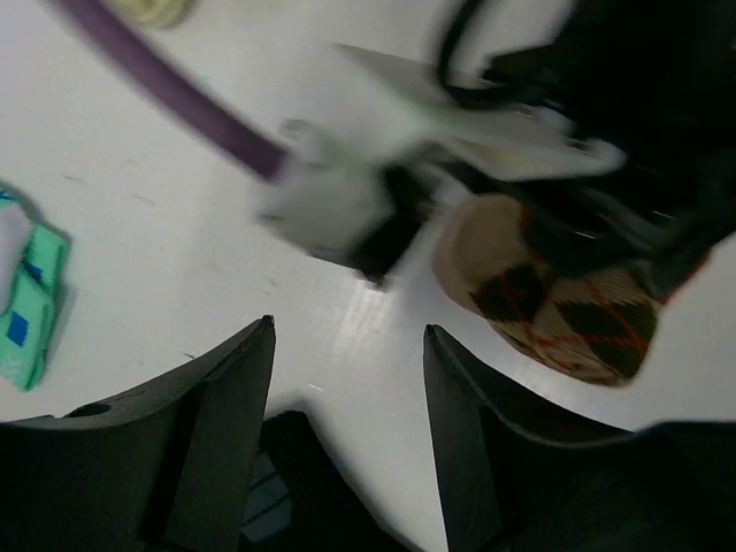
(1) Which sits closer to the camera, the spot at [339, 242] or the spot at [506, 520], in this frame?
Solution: The spot at [506, 520].
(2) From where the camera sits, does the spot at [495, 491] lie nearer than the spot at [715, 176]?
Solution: Yes.
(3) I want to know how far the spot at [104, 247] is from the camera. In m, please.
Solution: 0.301 metres.
